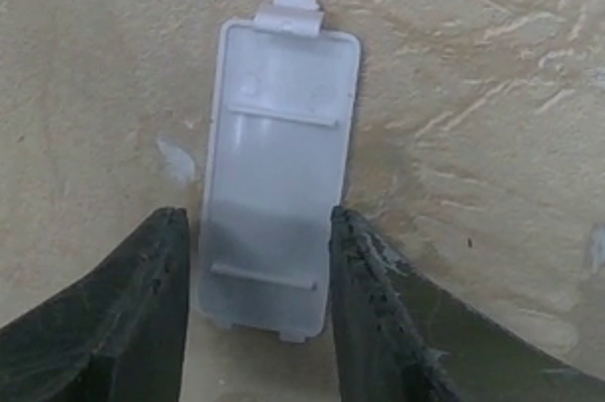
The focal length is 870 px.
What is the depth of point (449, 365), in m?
0.079
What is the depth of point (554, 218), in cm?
14.5
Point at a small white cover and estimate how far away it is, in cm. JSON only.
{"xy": [286, 84], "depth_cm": 14.8}
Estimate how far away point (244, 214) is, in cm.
15.5
